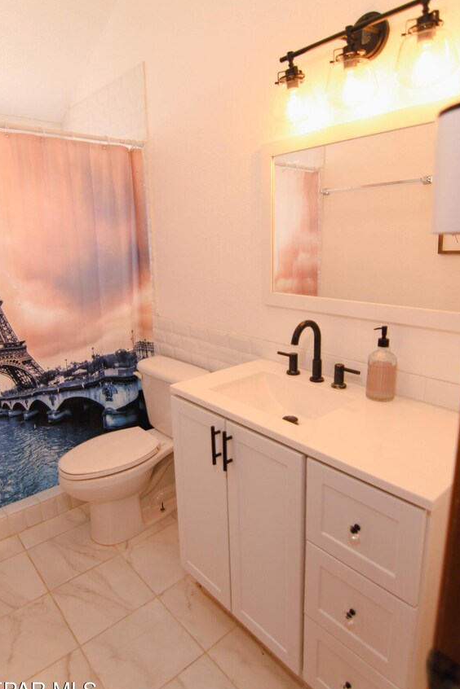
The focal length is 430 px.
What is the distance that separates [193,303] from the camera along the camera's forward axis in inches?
86.0

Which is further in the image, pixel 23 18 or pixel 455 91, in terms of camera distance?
pixel 23 18

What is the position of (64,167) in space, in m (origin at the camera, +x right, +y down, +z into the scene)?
(-0.79, -0.84, 2.03)

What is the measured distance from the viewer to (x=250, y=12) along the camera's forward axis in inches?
62.2

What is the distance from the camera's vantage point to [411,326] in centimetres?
131

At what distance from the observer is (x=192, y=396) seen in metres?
1.45

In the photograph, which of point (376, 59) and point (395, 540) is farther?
point (376, 59)

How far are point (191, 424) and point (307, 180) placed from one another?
0.95m

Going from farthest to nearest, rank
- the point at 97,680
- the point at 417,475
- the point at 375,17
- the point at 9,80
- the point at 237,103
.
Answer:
the point at 9,80 > the point at 237,103 > the point at 97,680 > the point at 375,17 > the point at 417,475

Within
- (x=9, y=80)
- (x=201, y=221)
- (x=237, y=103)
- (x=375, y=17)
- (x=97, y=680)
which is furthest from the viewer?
(x=9, y=80)

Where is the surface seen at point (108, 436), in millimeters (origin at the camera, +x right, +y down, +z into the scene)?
(-603, 457, 2141)

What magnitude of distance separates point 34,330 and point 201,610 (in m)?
1.42

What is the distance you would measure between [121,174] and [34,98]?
1.15 metres

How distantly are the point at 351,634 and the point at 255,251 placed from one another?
132 cm

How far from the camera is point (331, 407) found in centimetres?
144

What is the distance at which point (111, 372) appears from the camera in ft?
7.72

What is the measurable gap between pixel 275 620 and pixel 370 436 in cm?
68

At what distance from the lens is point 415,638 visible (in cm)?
95

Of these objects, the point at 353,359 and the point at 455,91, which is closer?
the point at 455,91

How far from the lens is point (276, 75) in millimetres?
1539

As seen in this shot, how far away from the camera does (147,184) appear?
2.35 meters

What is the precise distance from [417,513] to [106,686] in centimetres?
121

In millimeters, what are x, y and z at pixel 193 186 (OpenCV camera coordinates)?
(-172, -751, 2031)
